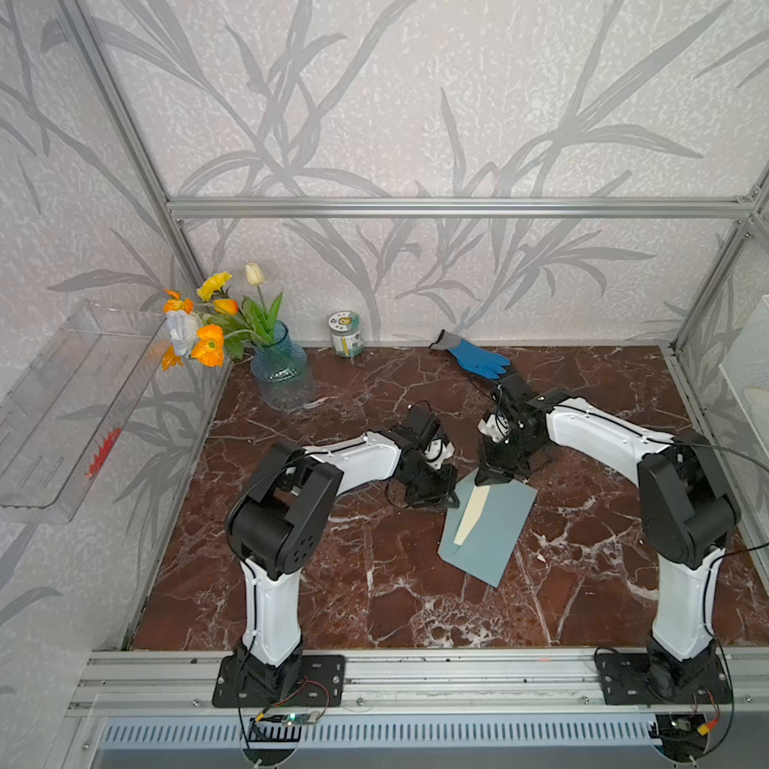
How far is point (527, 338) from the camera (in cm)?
127.4
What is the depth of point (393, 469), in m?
0.707
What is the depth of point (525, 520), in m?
0.928
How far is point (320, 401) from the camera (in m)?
1.123
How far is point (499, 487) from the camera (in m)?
0.973
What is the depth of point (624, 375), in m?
1.170
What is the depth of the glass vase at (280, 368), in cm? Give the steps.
Edge pixels: (254, 376), (307, 360)
True size ≈ 11.7 cm
Size in the image = sqrt((307 - 254)^2 + (376 - 360)^2) = 55 px
Focal length ≈ 470 px
Distance = focal length * true size / size in the image = 470 * 11.7 / 55 = 100.0 cm
